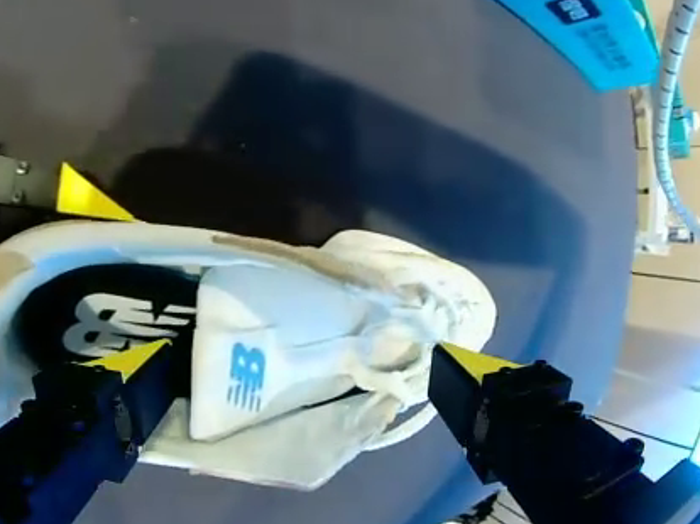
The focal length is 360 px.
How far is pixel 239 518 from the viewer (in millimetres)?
219

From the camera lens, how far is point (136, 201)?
15.8 cm

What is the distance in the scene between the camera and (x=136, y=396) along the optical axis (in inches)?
3.12

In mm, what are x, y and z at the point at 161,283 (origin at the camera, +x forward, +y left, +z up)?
(137, 80, -11)

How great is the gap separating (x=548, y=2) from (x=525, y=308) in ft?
1.106

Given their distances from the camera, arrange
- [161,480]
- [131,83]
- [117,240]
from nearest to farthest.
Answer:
[117,240] < [131,83] < [161,480]

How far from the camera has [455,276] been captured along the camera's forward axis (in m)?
0.201

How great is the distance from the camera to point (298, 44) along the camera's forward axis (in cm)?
18.9

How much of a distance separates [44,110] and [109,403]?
0.525 feet

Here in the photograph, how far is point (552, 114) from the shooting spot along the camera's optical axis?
1.161 feet

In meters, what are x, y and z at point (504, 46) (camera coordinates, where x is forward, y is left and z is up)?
(0.295, -0.169, 0.214)

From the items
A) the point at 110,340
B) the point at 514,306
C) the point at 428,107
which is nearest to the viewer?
the point at 110,340

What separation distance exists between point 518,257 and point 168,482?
0.361 m

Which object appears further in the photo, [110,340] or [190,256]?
[110,340]

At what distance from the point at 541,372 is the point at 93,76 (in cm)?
22.9

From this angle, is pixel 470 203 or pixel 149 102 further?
pixel 470 203

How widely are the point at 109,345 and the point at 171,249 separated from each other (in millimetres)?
70

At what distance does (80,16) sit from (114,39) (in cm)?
2.9

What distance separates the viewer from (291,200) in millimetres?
203

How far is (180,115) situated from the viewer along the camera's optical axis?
0.532 feet

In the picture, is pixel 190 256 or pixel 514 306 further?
pixel 514 306

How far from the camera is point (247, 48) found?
0.569ft

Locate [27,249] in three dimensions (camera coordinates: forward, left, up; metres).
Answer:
(0.076, 0.098, 0.000)
